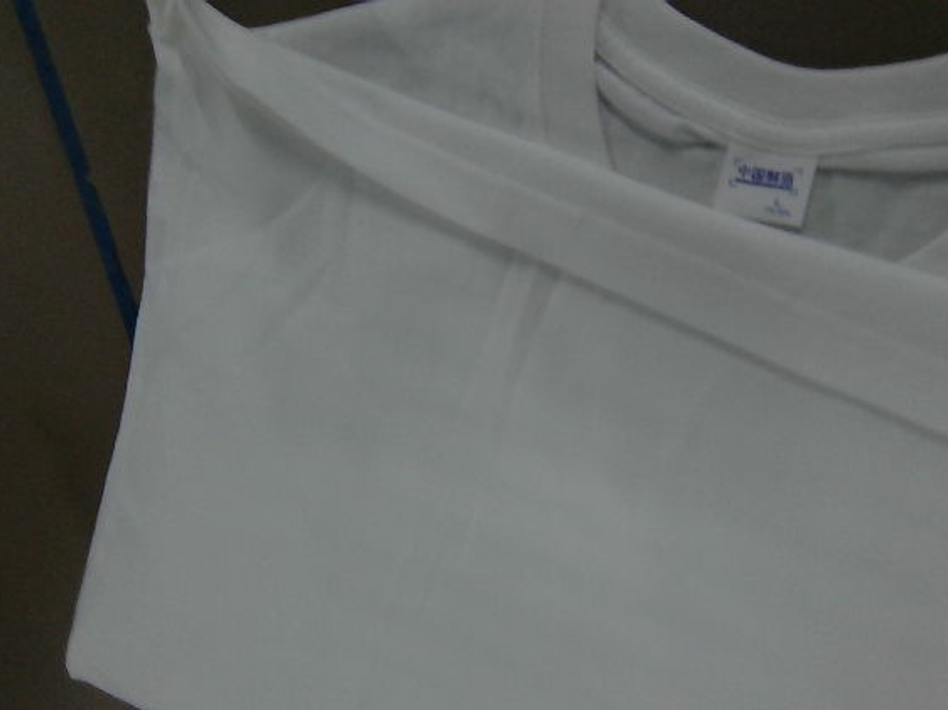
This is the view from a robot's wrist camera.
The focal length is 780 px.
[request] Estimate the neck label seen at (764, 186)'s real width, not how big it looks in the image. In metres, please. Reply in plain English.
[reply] A gripper closing on the neck label seen at (764, 186) needs an opening of about 0.031 m.
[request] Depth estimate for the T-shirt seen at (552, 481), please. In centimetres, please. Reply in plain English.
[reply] The z-distance from the camera to the T-shirt seen at (552, 481) is 30.9 cm.
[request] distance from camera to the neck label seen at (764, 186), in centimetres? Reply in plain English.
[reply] The estimated depth of the neck label seen at (764, 186) from the camera is 27.5 cm.
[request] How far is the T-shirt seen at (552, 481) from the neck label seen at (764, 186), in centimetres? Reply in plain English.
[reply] From the T-shirt seen at (552, 481) to the neck label seen at (764, 186) it is 13.4 cm.
